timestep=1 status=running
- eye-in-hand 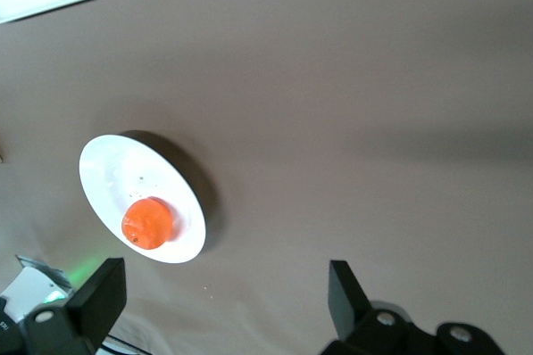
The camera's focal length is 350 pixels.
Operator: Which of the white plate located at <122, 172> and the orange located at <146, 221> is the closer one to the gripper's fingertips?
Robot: The orange
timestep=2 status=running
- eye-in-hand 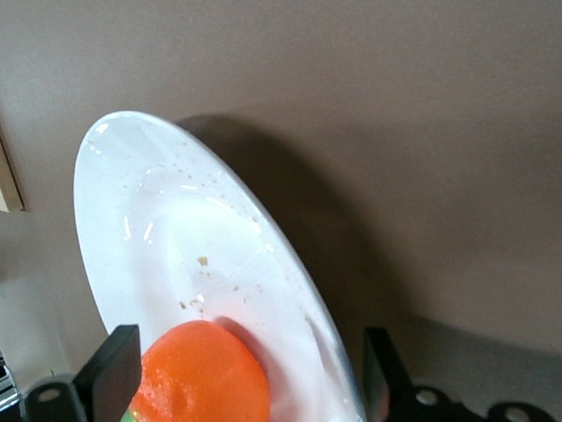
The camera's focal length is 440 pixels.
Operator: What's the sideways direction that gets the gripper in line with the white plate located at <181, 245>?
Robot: Left
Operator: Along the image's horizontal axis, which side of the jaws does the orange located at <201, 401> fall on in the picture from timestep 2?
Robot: Left
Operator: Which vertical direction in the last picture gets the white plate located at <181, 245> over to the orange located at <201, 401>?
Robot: Down
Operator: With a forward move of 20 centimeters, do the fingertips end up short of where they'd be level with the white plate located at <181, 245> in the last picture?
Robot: Nope
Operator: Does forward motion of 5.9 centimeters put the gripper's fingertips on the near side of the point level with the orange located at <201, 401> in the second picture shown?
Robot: Nope
